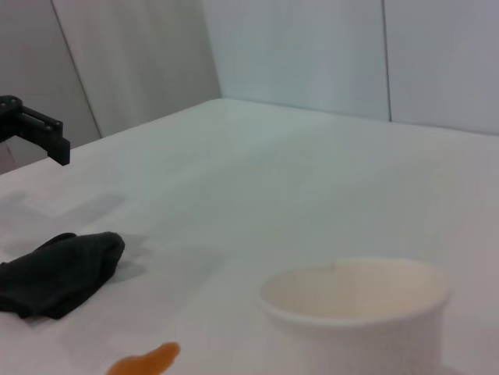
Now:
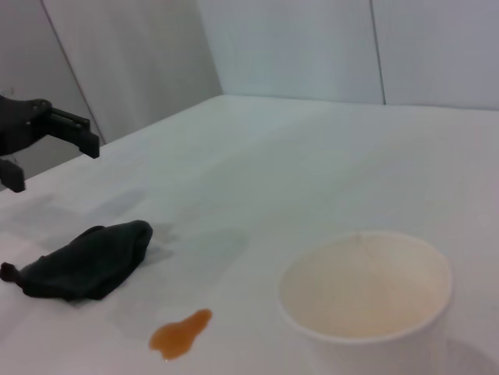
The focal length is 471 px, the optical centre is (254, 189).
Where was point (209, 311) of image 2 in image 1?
[176, 345]
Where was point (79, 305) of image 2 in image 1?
[35, 323]
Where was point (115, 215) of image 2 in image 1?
[91, 220]
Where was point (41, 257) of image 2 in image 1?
[2, 264]
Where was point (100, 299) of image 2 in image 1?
[59, 318]
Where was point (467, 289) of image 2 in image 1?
[473, 346]
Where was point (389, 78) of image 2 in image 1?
[397, 94]
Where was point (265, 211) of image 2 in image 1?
[252, 230]
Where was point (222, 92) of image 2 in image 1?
[221, 95]
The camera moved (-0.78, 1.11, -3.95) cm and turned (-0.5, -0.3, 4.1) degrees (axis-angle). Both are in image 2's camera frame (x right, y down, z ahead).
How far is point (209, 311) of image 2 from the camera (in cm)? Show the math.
Match in image 1: (176, 345)
Lens distortion: small
Corrected for the turn = (176, 345) rotated by (0.5, 0.3, -4.1) degrees = (190, 345)
Disparity in y = 345 - 311 = 34 px
Pixels from centre = 345 - 189 = 156 px
Depth = (focal length · move down - pixels from centre · move ahead) / disparity = (471 · 1.11 - 156 · (-3.95)) / 34 = (522.81 - (-616.2)) / 34 = 1139.01 / 34 = 33.5 cm
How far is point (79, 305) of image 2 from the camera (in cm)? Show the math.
Match in image 1: (35, 323)
Lens distortion: small
Corrected for the turn = (35, 323) rotated by (0.5, 0.3, -4.1) degrees = (48, 333)
Disparity in x = 48 - 79 = -31 px
Pixels from centre = 48 - 254 = -206 px
Depth = (focal length · move right - pixels from centre · move ahead) / disparity = (471 · (-0.78) - (-206) · (-3.95)) / (-31) = (-367.38 - 813.7) / (-31) = -1181.08 / (-31) = 38.1 cm
